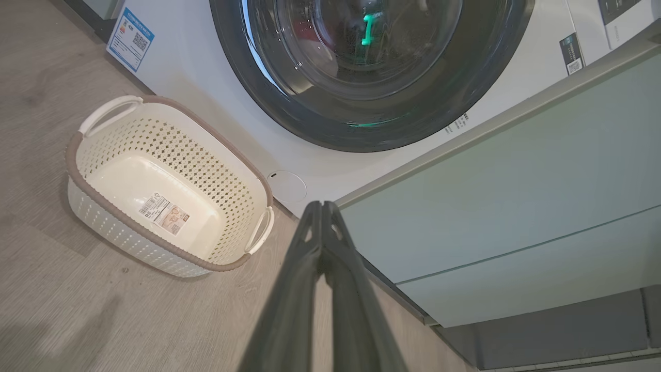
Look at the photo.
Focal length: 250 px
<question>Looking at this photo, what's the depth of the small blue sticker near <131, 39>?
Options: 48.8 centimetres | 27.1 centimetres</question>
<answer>48.8 centimetres</answer>
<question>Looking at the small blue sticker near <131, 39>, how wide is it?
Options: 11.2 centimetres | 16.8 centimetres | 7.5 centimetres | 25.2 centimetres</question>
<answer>7.5 centimetres</answer>
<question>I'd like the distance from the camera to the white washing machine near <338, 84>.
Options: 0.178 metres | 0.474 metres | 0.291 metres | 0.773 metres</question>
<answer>0.474 metres</answer>
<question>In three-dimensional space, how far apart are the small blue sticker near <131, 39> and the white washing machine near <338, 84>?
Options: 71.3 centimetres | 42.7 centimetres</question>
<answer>42.7 centimetres</answer>
